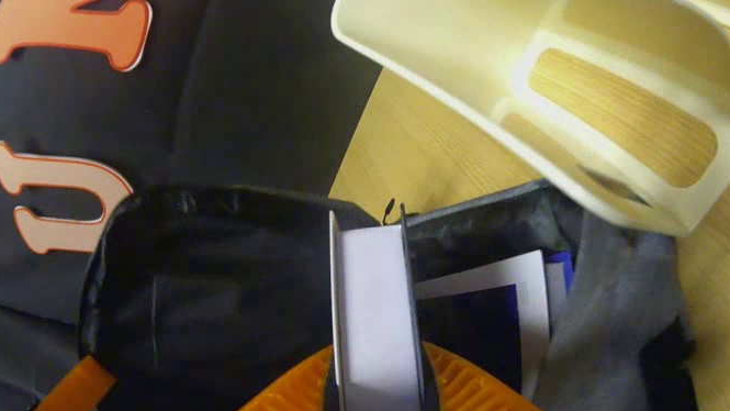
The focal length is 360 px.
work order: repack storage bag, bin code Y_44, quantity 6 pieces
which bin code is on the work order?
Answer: the bin code is Y_44.
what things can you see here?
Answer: black bag, orange gripper, slim book-like item, cream plastic holder, grey cloth, dark blue and white booklet or papers, black material with orange letters, wooden surface
Check which of the spot at (262, 151) and the point at pixel (378, 370) is farther from the camera. Tell me briefly.
Answer: The spot at (262, 151) lies farther out.
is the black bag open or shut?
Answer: it's open
distance the spot at (384, 132) and the spot at (452, 187)
No need to be exact. Tell me briefly.
Answer: Looks like 8 inches.
How distant is the point at pixel (378, 370) from the spot at (309, 97)? No need to be exact. Tell me briefly.
Answer: Just about 21 inches.
Has the spot at (189, 179) got more than 14 inches of space between it and the camera? Answer yes or no.
Answer: yes
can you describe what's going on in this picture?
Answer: an orange gripper is holding a slim item with pale pages or a pale edge over an open black bag. the bag has some papers or booklets and a grey cloth in it, and it's on a light wooden surface. there's a cream plastic holder at the top right and black material with orange letters on the left.
